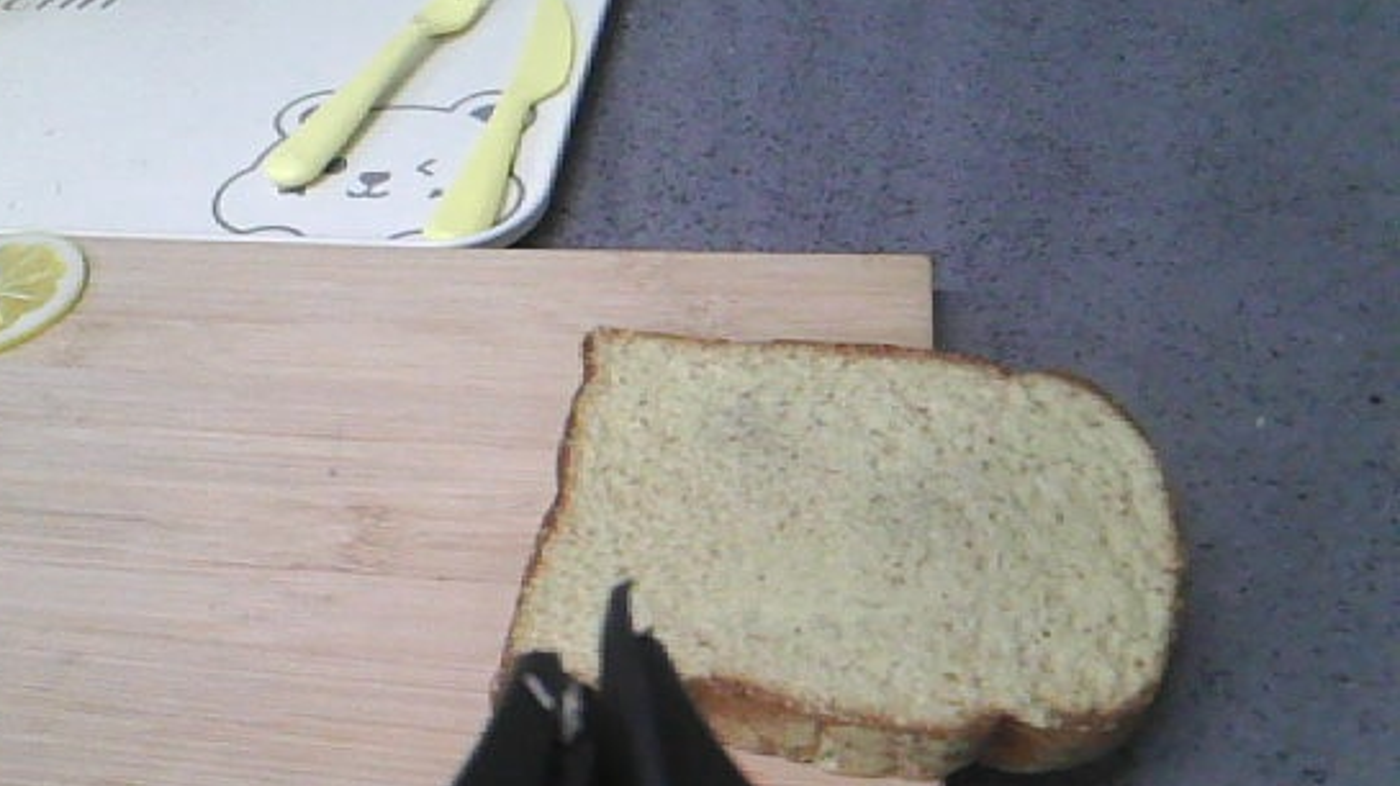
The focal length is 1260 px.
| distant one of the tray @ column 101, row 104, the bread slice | the tray |
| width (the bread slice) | 13.7 centimeters |
